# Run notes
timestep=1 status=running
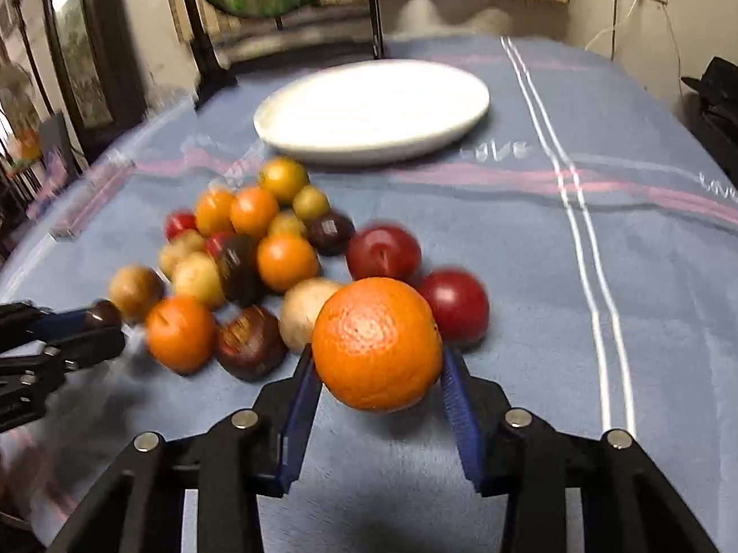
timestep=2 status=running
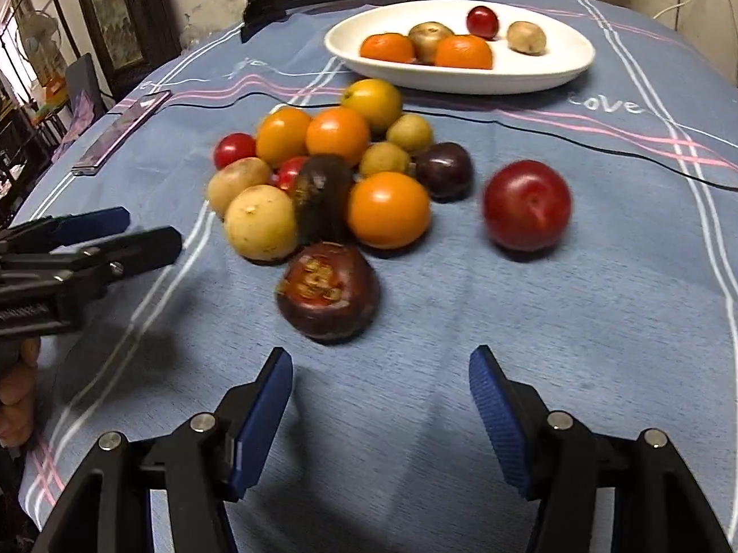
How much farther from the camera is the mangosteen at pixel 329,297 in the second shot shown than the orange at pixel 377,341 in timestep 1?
1.3 inches

